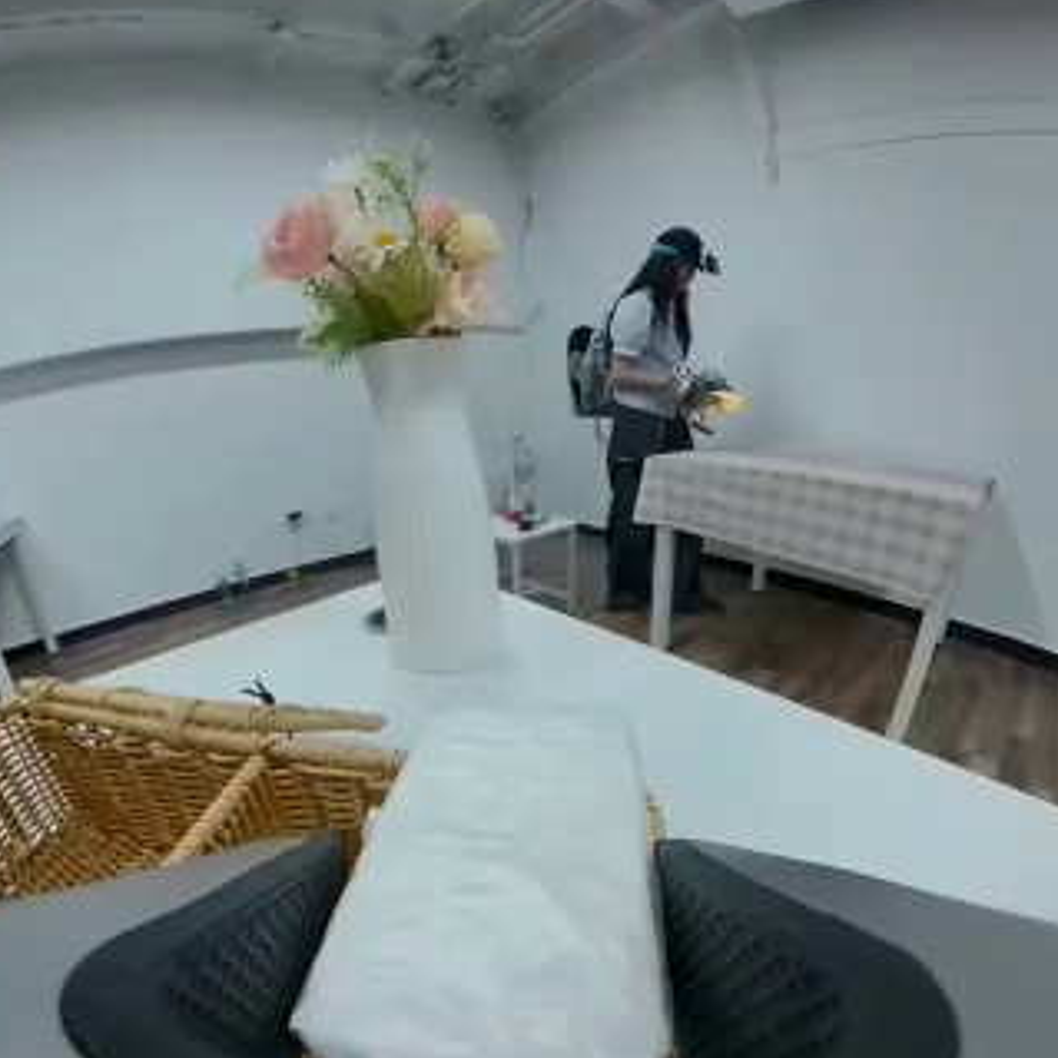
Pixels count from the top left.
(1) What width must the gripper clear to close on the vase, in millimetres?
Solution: 78 mm.
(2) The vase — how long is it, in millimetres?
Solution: 229 mm.
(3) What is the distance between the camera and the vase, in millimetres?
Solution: 346 mm.
